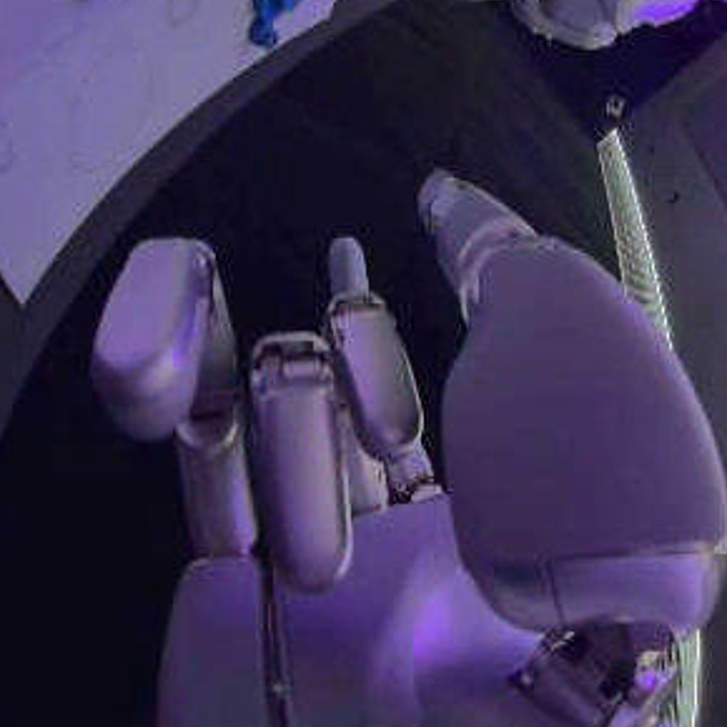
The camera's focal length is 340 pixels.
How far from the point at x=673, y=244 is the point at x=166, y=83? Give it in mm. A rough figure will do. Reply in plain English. Taking depth into account, the point at x=166, y=83 and the point at x=673, y=244 are 2202 mm apart.
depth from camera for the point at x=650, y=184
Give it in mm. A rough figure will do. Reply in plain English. The estimated depth of the point at x=650, y=184 from the camera is 1578 mm.
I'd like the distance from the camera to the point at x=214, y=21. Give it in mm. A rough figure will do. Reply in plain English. The point at x=214, y=21 sits 178 mm from the camera.
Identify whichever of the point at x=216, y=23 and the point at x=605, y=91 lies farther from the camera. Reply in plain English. Seen from the camera, of the point at x=216, y=23 and the point at x=605, y=91 the further one is the point at x=605, y=91.
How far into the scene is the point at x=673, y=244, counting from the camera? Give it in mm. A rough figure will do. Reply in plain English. In camera coordinates, the point at x=673, y=244 has a depth of 1310 mm.
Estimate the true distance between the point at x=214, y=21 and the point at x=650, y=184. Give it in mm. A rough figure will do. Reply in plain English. A straight line from the point at x=214, y=21 to the point at x=650, y=184 would be 2568 mm long.
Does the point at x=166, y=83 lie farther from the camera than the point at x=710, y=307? No.
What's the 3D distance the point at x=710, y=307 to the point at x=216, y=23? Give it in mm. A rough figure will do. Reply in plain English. Straight-line distance, the point at x=710, y=307 to the point at x=216, y=23: 1913 mm.
